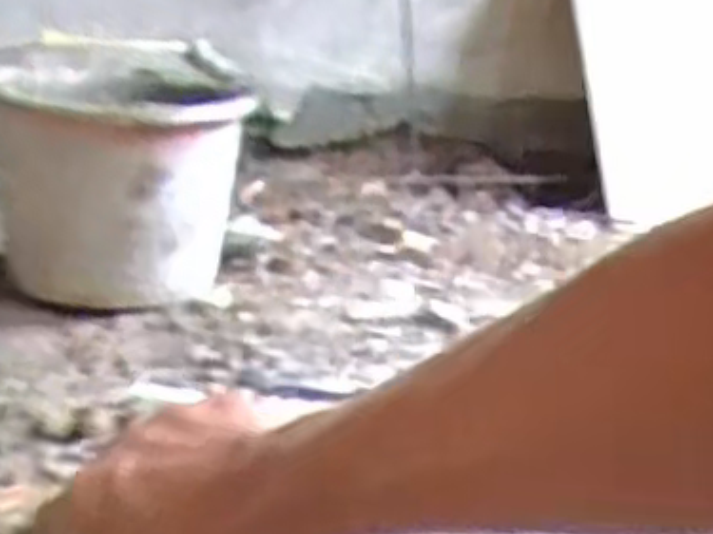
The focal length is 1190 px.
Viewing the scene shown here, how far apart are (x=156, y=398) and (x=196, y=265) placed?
20.3cm

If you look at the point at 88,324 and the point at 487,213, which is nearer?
the point at 88,324

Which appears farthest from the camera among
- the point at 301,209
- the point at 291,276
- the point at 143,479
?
the point at 301,209

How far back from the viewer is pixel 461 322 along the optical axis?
1.115 meters

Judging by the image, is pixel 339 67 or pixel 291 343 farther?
pixel 339 67

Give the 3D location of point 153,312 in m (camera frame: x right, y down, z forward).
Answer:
(-0.187, 0.042, 1.108)

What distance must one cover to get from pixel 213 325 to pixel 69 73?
12.85 inches

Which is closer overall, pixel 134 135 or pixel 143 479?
pixel 143 479

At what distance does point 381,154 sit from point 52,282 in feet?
2.787

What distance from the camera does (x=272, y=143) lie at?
1849mm

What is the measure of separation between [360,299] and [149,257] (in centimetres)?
20.2

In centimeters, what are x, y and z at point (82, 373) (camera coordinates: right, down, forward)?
(-23.4, 9.1, 103.4)

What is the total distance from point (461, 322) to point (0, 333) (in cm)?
41.3

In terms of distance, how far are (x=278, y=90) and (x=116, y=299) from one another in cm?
81.5

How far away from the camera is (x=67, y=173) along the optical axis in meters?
1.044

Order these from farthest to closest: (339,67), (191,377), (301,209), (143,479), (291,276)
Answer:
(339,67), (301,209), (291,276), (191,377), (143,479)

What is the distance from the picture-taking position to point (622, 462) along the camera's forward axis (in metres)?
0.302

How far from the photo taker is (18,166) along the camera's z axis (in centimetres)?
105.0

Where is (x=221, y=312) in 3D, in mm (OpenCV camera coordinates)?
(-123, 42, 1098)

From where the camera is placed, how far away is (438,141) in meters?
1.882

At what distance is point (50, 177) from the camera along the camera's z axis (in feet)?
3.437

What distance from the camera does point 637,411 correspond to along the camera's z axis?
11.67 inches

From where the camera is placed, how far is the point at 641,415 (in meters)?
0.296
